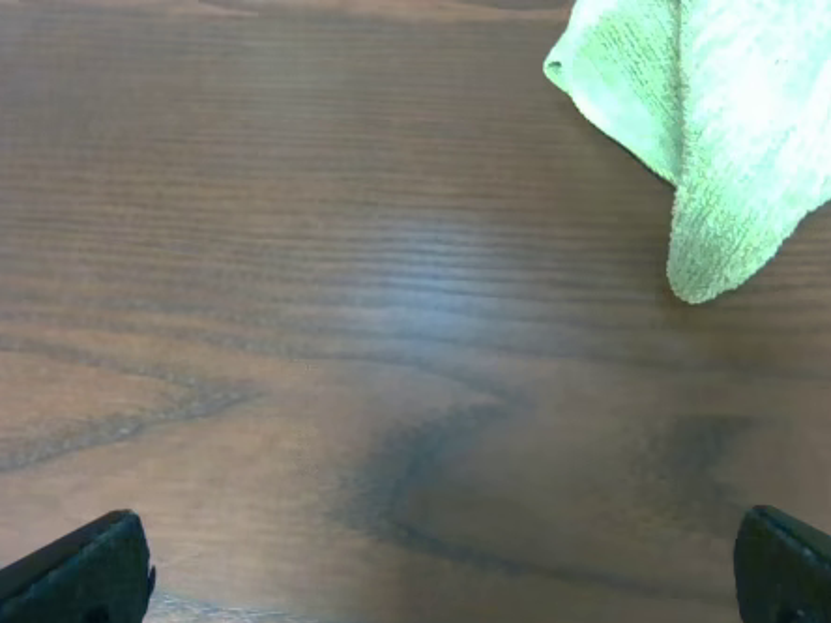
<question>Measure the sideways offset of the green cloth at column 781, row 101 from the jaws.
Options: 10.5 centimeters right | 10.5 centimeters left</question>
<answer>10.5 centimeters right</answer>
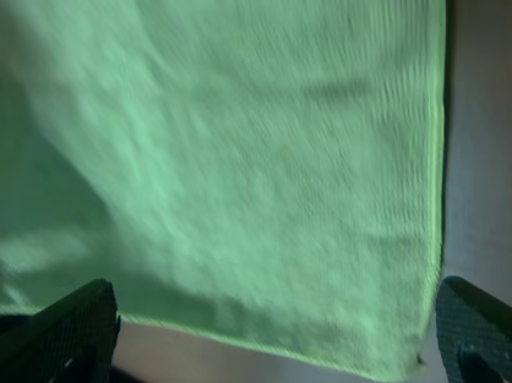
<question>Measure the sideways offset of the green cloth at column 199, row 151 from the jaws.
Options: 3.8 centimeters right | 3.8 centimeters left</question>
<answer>3.8 centimeters left</answer>
